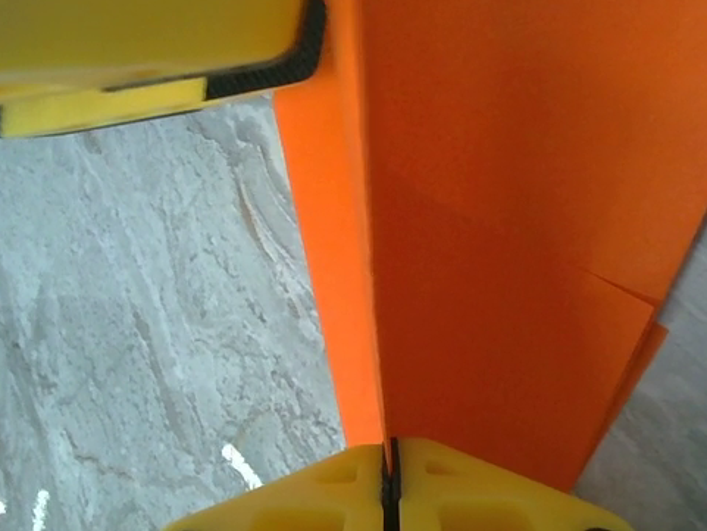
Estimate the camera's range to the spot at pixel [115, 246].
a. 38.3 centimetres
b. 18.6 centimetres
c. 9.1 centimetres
b

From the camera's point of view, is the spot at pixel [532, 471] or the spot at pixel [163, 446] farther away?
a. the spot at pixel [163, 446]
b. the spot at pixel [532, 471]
a

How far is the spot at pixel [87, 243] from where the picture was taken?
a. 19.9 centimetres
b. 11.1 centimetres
a

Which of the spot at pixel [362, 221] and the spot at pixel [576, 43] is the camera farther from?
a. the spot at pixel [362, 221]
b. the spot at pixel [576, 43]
a

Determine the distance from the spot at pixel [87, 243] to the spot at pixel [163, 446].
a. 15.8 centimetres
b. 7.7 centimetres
b

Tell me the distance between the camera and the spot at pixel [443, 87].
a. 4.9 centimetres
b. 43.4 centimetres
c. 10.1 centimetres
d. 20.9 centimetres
c

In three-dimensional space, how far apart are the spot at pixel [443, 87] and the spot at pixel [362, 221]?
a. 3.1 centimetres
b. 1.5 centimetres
a

